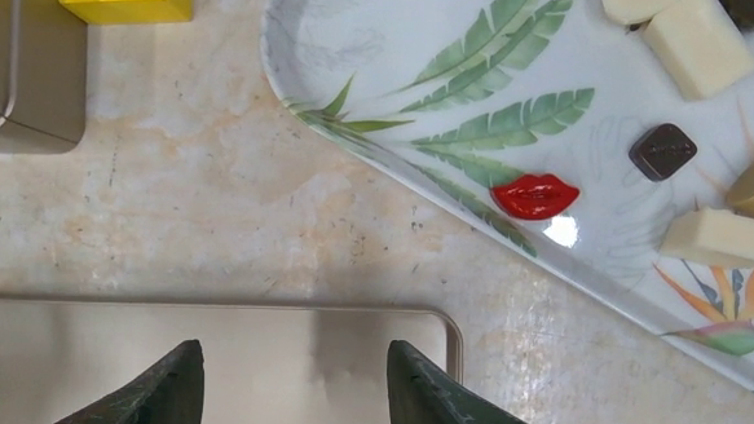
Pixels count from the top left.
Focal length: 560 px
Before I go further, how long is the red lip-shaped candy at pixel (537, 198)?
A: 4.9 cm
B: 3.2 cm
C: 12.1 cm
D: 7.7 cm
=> B
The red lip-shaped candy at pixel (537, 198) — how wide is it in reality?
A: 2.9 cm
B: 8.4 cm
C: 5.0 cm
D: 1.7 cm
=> D
